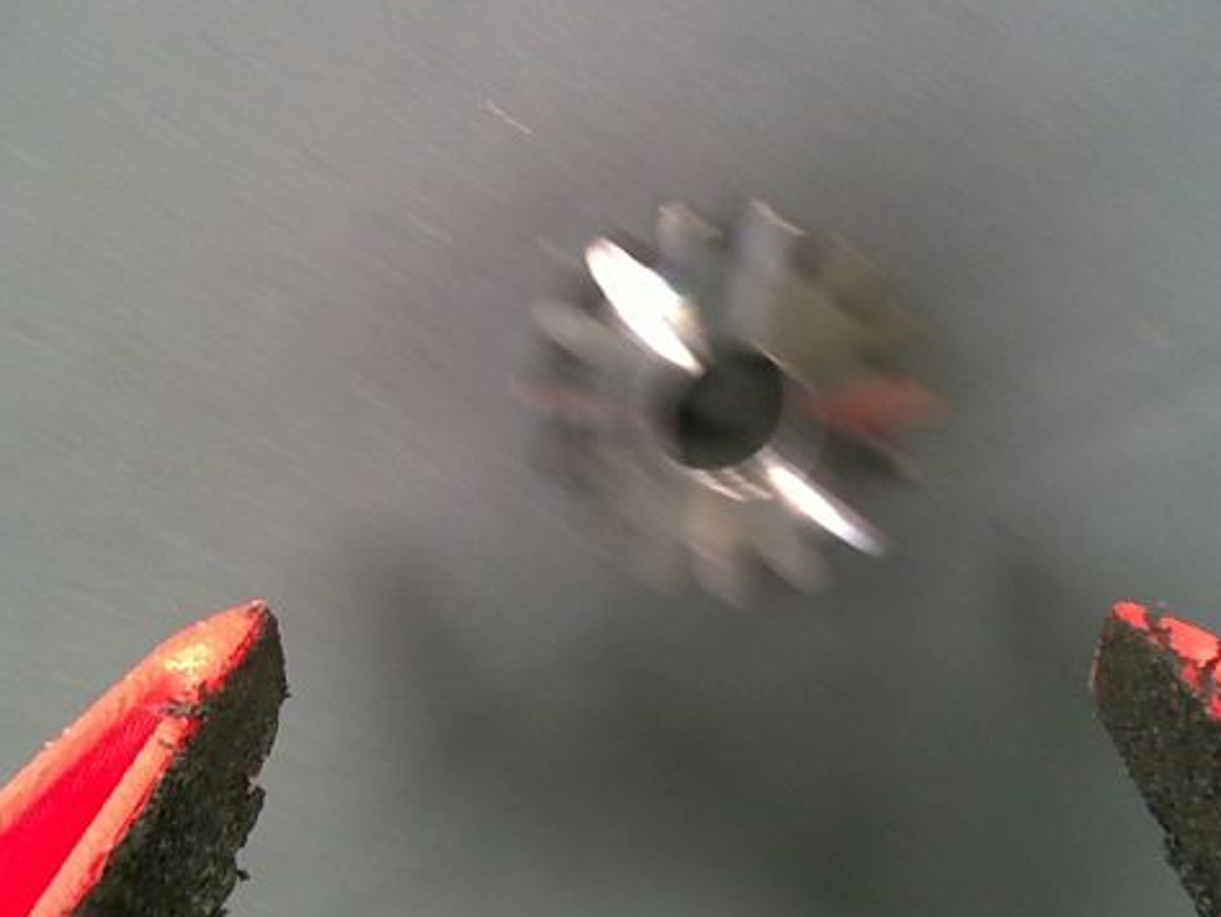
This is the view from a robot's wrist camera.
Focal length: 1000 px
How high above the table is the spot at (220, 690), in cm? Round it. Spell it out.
five centimetres
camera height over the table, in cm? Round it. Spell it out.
thirteen centimetres
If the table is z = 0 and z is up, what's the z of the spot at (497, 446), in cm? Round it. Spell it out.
zero centimetres
